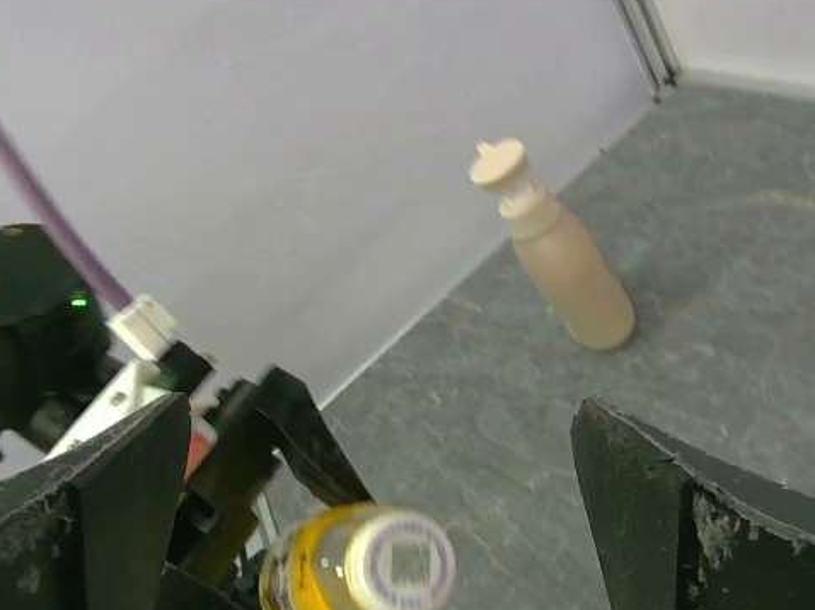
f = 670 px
> To help a person at the camera spot the cap at (x=391, y=563), should I tell them it's right or left of the beige pump-top soap bottle at (x=558, y=270)? Return JSON.
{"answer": "left"}
> If a ripple spread out evenly in all directions from the camera, which object would it pass second, the beige pump-top soap bottle at (x=558, y=270) or the cap at (x=391, y=563)? Return JSON.
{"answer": "the beige pump-top soap bottle"}
> If a divider were set up midway between the beige pump-top soap bottle at (x=558, y=270) and the cap at (x=391, y=563), which compartment would the cap at (x=391, y=563) end up in, from the camera's view: left or right? Return JSON.
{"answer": "left"}
> With only the camera's flash lighting them and equally reflective surfaces, which should I tell someone will look dimmer, the beige pump-top soap bottle at (x=558, y=270) or the cap at (x=391, y=563)? Return JSON.
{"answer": "the beige pump-top soap bottle"}
> Would a line sliding down from the top of the photo reach the beige pump-top soap bottle at (x=558, y=270) before the cap at (x=391, y=563)? Return JSON.
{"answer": "yes"}
